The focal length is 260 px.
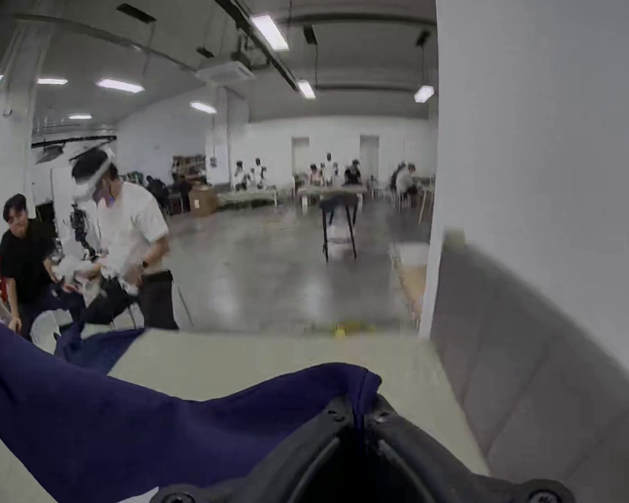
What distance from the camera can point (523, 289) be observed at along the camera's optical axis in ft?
1.074

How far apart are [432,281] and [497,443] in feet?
2.986

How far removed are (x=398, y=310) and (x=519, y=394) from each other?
1745 mm

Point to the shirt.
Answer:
(139, 425)

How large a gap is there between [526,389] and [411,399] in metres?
0.345

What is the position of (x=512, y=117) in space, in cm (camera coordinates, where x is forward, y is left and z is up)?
(46.5, -47.0, 36.4)

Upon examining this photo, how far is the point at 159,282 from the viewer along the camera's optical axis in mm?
1194

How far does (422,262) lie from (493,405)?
2537 mm

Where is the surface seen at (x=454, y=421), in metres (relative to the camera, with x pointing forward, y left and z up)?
(0.457, -0.323, -0.403)

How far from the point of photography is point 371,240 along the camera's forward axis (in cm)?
386.9

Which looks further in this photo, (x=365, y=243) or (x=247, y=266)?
(x=365, y=243)

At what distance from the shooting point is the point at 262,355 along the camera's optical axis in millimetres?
789

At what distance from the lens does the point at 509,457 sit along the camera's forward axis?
0.251 meters

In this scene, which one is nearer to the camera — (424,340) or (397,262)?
(424,340)

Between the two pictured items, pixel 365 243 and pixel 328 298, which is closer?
pixel 328 298

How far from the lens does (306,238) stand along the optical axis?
410.3cm

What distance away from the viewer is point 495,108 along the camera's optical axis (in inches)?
21.19

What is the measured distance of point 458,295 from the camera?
0.565 metres
